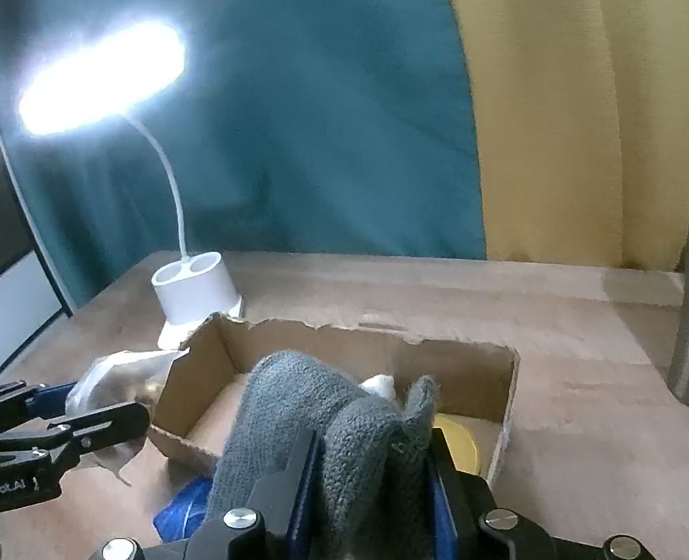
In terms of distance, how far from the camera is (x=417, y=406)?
0.109 m

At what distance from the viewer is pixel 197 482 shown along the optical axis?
254 mm

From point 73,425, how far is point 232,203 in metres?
0.466

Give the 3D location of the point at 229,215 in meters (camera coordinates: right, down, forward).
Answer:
(-0.172, -0.099, 0.602)

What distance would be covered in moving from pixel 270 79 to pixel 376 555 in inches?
18.65

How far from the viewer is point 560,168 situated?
366 millimetres

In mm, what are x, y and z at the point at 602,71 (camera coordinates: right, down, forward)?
(222, -195, 283)

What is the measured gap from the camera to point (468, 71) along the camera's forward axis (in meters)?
0.358

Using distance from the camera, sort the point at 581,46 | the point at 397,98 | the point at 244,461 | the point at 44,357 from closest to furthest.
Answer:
the point at 244,461 → the point at 581,46 → the point at 397,98 → the point at 44,357

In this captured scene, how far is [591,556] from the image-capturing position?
0.056m

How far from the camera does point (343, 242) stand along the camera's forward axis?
55.0 cm

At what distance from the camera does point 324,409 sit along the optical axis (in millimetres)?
112

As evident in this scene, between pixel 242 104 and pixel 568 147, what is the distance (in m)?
0.375

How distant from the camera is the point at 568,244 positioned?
0.416 metres

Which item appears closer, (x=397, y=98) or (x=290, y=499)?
(x=290, y=499)

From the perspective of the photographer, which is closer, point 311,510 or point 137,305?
point 311,510

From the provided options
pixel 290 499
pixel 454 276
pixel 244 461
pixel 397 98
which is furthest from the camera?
pixel 454 276

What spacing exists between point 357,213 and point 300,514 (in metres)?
0.458

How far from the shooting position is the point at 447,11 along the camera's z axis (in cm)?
32.9

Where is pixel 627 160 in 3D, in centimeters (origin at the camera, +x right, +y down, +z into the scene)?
(27.4, -12.8, 32.9)

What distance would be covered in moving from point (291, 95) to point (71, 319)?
50.3cm

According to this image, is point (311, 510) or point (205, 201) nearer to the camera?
point (311, 510)

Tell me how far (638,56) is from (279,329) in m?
0.411
